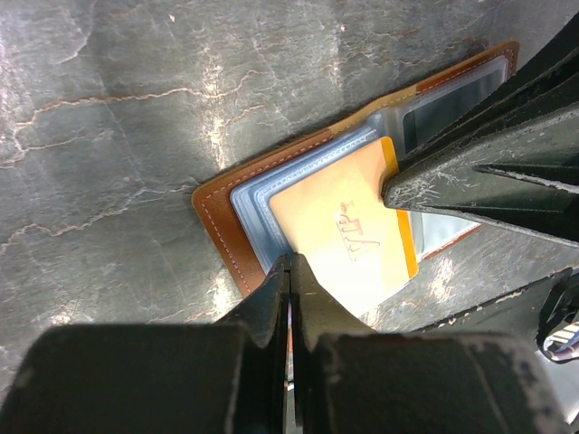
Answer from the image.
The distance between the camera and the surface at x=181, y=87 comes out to 10.9 centimeters.
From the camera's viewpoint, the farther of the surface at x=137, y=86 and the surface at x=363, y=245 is the surface at x=363, y=245.
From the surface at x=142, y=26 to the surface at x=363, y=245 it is 11.7 centimeters.
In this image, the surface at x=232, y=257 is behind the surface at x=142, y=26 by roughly 4.5 centimeters.
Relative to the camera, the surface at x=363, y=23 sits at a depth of 12.7 centimeters.
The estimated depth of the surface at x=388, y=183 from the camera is 14.6 centimeters.
